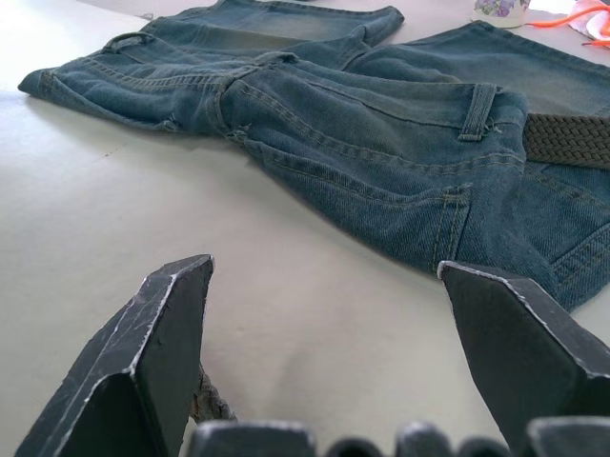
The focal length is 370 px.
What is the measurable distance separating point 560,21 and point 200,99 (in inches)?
17.78

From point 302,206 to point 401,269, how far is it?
67mm

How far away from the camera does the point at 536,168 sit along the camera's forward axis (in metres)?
0.230

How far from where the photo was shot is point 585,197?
0.209 m

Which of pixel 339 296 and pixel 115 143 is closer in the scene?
pixel 339 296

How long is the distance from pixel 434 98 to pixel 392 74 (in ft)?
0.200

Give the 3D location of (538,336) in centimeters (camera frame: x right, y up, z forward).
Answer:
(4.0, -1.9, 6.5)

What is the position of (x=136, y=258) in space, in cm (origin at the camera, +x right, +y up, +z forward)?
(-8.2, -1.6, 18.1)

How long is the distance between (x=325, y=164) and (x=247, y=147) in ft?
0.176

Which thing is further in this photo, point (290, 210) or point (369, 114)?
point (369, 114)

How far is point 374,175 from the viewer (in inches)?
8.51

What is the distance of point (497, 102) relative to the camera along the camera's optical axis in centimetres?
24.5

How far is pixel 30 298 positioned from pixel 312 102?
20.0 centimetres

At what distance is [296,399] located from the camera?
0.430 feet

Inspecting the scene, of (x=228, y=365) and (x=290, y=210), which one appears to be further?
(x=290, y=210)

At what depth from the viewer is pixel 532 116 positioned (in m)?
0.241

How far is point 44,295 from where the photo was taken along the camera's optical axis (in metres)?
0.164

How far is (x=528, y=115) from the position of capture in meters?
0.242

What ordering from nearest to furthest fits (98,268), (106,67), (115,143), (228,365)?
(228,365) → (98,268) → (115,143) → (106,67)

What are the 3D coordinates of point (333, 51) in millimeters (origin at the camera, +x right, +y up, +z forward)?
(26, 169, 362)

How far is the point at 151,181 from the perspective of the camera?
22.7 cm

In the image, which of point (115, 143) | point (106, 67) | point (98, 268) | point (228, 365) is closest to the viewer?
point (228, 365)

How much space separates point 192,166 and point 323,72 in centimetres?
13.7
